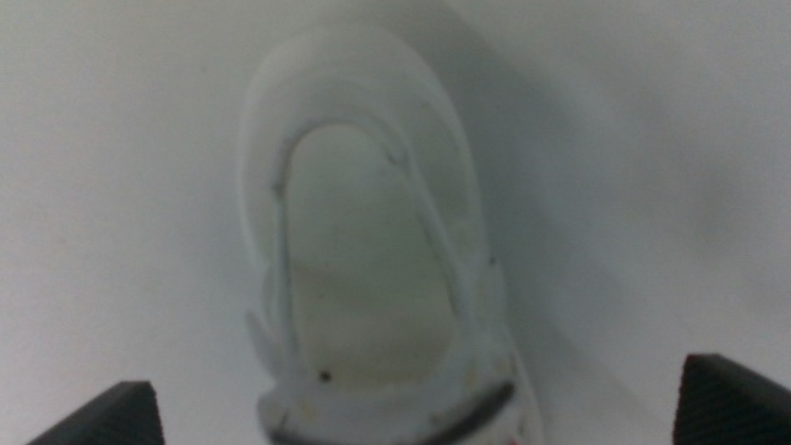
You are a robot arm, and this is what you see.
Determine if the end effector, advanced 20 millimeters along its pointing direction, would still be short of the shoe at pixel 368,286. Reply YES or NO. YES
